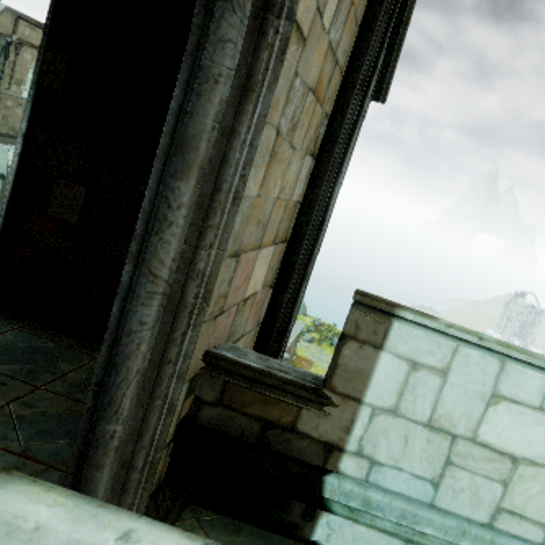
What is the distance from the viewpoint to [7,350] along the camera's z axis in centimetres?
579

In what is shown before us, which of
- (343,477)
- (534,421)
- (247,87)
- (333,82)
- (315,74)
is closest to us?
(247,87)

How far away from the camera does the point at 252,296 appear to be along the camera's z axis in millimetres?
4898

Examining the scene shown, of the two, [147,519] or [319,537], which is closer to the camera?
[147,519]

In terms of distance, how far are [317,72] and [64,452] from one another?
11.7ft

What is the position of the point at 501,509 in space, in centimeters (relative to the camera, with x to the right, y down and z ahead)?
(171, 176, 359)

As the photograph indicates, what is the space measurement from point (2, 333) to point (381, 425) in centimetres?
431

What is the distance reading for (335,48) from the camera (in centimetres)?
454

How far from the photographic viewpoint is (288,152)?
425 cm

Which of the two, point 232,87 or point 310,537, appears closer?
point 232,87

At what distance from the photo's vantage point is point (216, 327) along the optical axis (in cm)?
404

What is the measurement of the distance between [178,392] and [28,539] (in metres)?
2.55

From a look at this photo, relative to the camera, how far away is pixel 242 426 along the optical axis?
13.0ft

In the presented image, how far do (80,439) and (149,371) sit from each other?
0.61 metres

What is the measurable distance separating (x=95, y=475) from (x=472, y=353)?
2.50m

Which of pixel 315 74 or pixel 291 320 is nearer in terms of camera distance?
pixel 315 74

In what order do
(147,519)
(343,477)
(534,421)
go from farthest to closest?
(343,477) → (534,421) → (147,519)

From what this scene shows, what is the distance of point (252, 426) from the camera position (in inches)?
155

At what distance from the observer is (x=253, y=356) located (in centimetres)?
428

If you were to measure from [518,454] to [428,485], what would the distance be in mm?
696

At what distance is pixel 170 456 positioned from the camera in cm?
406

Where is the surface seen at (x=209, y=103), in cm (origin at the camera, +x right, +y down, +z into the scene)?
(-29, -88, 286)

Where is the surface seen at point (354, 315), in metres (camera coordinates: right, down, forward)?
(0.61, 0.31, 3.67)
